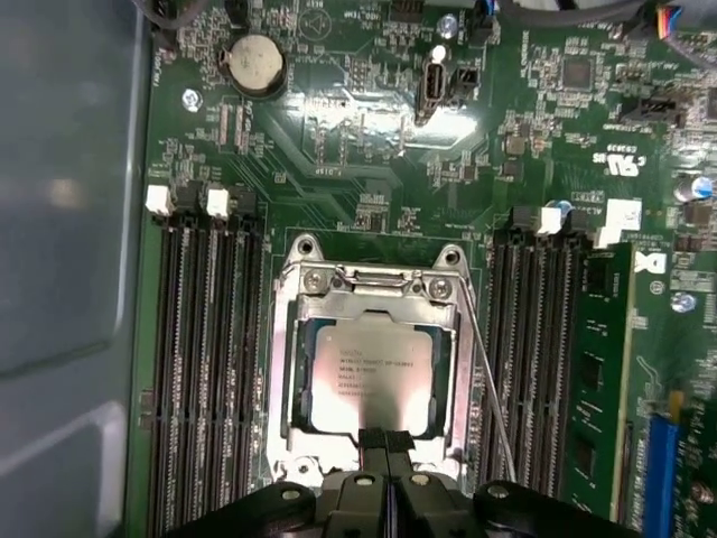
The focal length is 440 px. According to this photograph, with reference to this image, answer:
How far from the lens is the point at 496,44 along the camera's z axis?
169 mm

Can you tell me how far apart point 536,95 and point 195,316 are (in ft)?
0.508

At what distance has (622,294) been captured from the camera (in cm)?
14.2

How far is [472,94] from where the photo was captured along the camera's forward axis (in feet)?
0.555

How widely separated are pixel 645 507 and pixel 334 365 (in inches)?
5.35

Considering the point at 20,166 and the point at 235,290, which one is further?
the point at 235,290

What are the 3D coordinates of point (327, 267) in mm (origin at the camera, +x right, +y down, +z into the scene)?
(-11, -3, 163)

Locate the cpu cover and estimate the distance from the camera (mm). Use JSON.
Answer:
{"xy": [375, 294], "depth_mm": 162}

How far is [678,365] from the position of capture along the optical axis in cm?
17.3

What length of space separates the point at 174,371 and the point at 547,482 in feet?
0.486

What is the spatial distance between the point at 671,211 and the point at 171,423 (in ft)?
0.688

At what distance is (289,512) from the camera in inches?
3.93

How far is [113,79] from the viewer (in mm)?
146

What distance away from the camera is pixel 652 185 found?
17.1 cm

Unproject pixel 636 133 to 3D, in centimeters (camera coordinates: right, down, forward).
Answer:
(10.9, -5.5, 17.1)

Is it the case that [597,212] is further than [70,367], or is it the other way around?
[597,212]

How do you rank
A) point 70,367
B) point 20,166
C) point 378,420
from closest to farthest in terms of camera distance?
point 20,166
point 70,367
point 378,420

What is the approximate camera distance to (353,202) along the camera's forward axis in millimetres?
168
